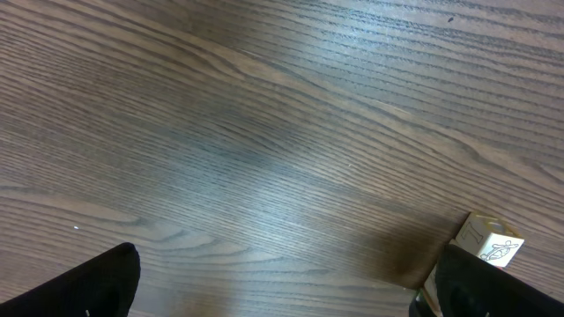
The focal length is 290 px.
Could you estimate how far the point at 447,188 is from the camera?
0.242 metres

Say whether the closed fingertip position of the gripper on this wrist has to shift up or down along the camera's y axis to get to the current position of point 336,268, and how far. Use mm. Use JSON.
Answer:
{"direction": "down", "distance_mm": 72}

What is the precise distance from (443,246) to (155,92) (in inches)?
11.13

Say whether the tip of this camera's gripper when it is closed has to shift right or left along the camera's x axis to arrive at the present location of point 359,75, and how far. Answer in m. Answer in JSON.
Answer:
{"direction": "right", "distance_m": 0.055}

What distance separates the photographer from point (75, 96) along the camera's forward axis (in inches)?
8.17

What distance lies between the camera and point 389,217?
253mm

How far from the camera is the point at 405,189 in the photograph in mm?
242

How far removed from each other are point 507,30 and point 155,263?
0.342 m

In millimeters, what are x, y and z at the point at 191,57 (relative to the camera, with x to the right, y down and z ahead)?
(-64, -70, 198)

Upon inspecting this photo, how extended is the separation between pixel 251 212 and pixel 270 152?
5.9cm

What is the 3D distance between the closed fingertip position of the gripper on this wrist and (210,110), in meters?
0.147

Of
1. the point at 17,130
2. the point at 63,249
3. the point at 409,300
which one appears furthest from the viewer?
the point at 409,300

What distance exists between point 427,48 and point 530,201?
17.0cm

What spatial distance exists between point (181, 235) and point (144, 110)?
11.6 cm

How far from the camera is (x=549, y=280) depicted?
28.6 centimetres

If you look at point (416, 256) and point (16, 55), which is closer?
point (16, 55)

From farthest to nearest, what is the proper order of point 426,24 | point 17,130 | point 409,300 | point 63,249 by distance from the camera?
point 409,300
point 63,249
point 17,130
point 426,24

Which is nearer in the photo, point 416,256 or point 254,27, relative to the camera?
point 254,27

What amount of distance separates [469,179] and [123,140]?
0.282 metres

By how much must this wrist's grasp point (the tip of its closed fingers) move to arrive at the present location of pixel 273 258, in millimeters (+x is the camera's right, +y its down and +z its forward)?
(-8, 61, 177)

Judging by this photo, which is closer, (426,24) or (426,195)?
(426,24)

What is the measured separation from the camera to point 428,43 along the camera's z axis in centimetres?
19.5

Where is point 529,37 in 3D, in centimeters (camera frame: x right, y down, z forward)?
(16.8, -8.3, 19.4)

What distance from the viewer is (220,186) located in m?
0.240

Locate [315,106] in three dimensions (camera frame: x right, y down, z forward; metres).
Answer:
(0.023, -0.039, 0.212)

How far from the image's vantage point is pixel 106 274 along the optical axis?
2.93 inches

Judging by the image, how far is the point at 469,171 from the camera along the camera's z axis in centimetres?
23.5
